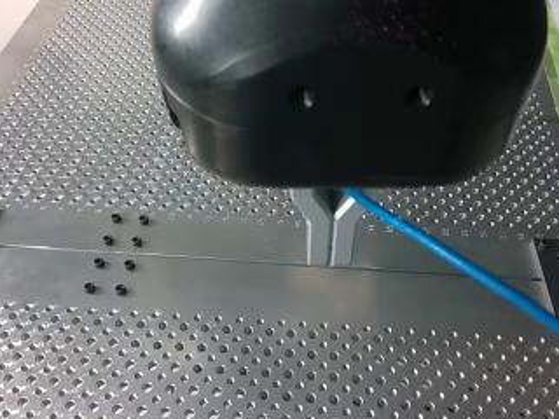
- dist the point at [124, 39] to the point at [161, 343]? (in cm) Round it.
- They're about 53 centimeters apart.
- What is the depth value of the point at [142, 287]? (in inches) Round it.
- 21 inches, roughly.
